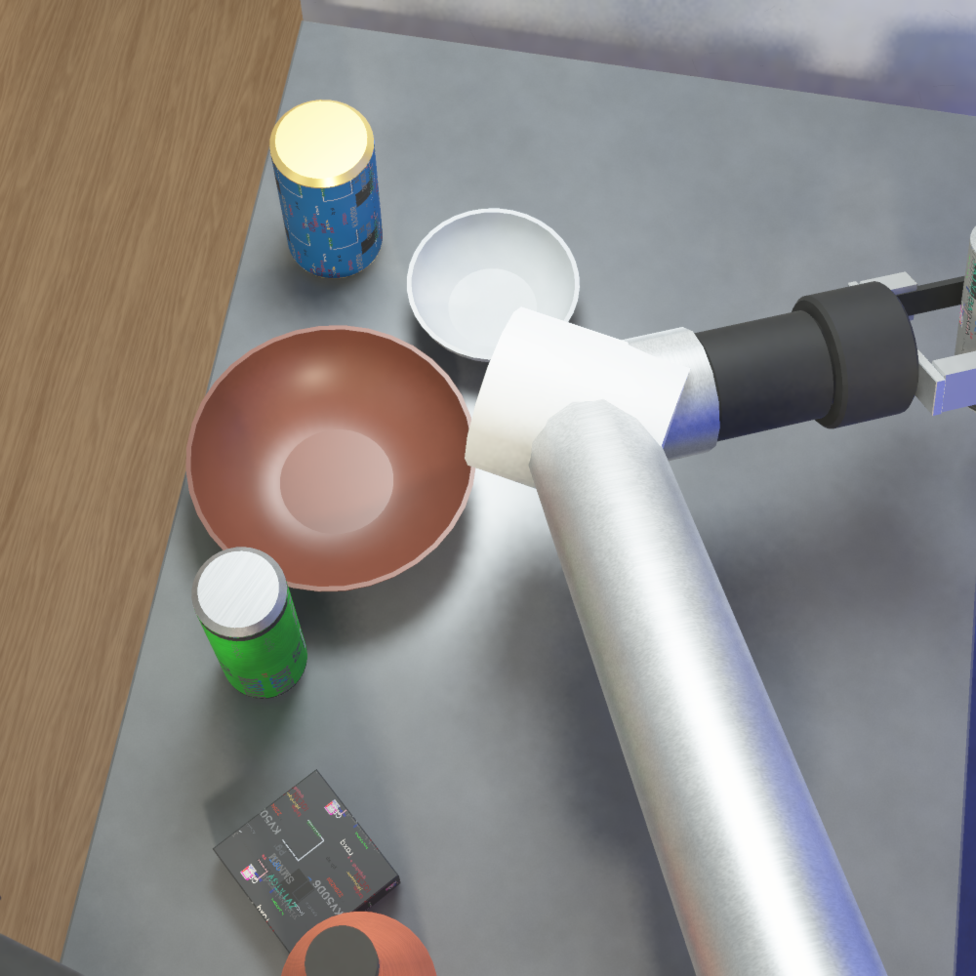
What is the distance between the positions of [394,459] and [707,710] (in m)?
0.42

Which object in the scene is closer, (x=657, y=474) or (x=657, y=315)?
(x=657, y=474)

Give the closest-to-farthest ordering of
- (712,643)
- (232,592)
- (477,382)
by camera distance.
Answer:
(712,643)
(232,592)
(477,382)

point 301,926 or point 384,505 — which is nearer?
point 301,926

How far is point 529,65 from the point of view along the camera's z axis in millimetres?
1230

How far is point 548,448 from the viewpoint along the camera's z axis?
0.89 m

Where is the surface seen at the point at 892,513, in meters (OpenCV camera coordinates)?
(0.264, 0.017, 1.096)

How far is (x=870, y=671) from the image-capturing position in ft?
3.46

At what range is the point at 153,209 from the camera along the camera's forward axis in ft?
7.08

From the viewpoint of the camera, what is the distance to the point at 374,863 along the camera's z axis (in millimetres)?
978

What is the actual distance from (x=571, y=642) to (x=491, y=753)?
88 millimetres

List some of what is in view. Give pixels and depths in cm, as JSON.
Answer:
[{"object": "can", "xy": [250, 622], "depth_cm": 92.3}]

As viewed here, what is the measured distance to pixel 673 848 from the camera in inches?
27.77

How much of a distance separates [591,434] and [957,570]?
13.01 inches

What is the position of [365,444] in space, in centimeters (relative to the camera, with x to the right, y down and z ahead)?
(-8.1, -2.9, 110.7)

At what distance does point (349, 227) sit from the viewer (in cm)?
110.1

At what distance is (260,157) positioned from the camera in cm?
218.9

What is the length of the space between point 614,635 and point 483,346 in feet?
1.27
